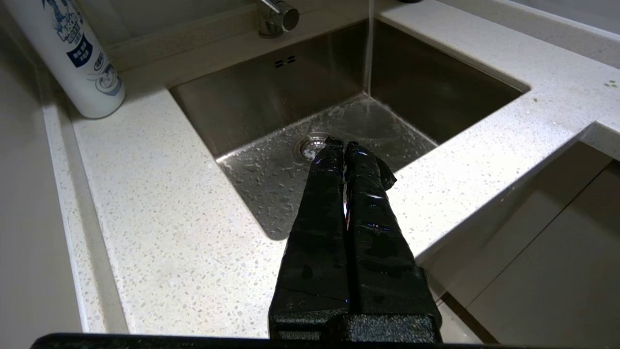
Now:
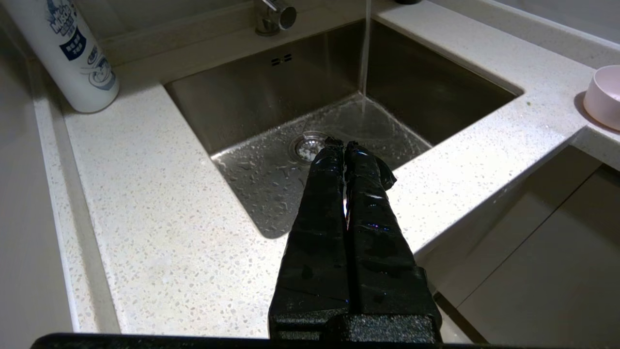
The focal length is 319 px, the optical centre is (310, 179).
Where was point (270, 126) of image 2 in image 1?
[275, 128]
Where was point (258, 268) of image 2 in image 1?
[264, 270]
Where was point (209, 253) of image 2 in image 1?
[215, 256]
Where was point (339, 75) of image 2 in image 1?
[343, 76]
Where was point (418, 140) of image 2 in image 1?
[424, 139]
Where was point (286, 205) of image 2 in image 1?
[291, 206]
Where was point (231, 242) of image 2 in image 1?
[237, 244]
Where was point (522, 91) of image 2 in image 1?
[528, 87]
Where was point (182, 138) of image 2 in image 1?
[187, 142]
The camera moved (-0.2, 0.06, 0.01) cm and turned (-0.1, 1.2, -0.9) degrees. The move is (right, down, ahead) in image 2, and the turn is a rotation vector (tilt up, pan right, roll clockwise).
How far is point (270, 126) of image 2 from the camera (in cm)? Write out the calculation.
Same point in image 1: (275, 128)
Lens distortion: small
Corrected for the turn = (275, 128) rotated by (0.1, -1.2, 0.9) degrees = (269, 127)
Parallax in x = 269 − 270 = -1 px, too small to triangulate
Depth ≈ 76.7 cm
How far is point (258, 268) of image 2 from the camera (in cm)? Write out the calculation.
Same point in image 1: (264, 270)
Lens distortion: small
Corrected for the turn = (264, 270) rotated by (0.1, -1.2, 0.9) degrees = (256, 269)
Parallax in x = 256 − 258 = -2 px, too small to triangulate
Depth ≈ 32.3 cm
